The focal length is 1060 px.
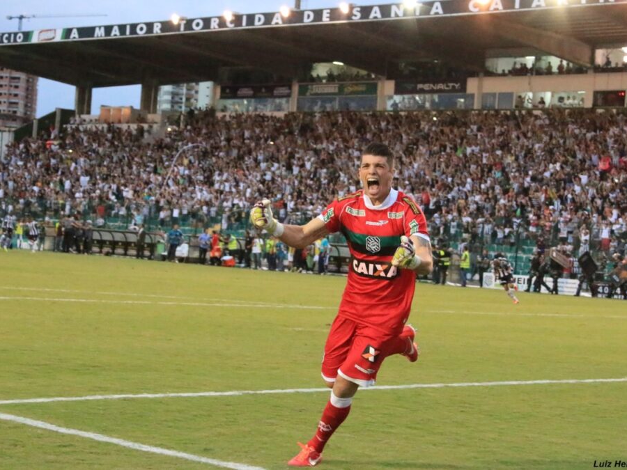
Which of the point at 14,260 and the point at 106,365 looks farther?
the point at 14,260

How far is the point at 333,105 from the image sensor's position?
5961 cm

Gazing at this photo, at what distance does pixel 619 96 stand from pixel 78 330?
41.7m

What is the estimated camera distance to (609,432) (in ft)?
26.3

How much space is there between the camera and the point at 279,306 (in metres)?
20.7

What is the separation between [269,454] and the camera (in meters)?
6.63

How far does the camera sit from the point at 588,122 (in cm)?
4745

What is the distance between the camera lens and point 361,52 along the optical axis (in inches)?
2270

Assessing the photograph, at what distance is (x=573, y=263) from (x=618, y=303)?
17.3 feet

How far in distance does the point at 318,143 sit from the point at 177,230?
11.0 meters

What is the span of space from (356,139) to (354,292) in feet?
151

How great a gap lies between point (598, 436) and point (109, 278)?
68.9 feet

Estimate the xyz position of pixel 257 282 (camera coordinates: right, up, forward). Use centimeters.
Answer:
(-163, -138, 3095)

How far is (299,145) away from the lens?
54.4 m

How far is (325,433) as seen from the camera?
6.55 metres

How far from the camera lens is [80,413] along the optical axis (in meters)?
7.59

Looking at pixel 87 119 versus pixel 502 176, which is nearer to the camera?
pixel 502 176

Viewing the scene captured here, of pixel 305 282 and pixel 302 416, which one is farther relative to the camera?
pixel 305 282

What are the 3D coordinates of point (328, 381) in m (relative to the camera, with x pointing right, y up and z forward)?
(0.10, -0.94, 6.87)

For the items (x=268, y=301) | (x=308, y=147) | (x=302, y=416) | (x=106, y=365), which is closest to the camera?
(x=302, y=416)

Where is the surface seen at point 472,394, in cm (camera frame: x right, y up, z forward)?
(146, -147, 980)

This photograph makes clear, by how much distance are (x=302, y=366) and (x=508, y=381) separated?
2152mm

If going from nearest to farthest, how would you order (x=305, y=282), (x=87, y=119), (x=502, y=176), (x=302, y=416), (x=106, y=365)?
(x=302, y=416)
(x=106, y=365)
(x=305, y=282)
(x=502, y=176)
(x=87, y=119)
